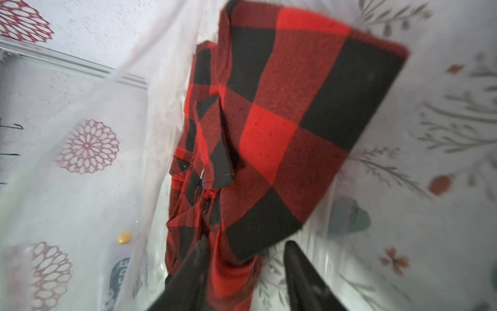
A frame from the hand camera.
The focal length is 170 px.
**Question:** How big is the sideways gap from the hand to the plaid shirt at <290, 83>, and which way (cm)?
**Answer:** 2.0 cm to the right

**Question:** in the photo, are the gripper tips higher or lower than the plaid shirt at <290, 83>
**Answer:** lower

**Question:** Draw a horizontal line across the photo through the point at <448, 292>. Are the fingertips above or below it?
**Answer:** above

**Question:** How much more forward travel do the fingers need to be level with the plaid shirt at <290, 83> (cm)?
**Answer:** 2.6 cm

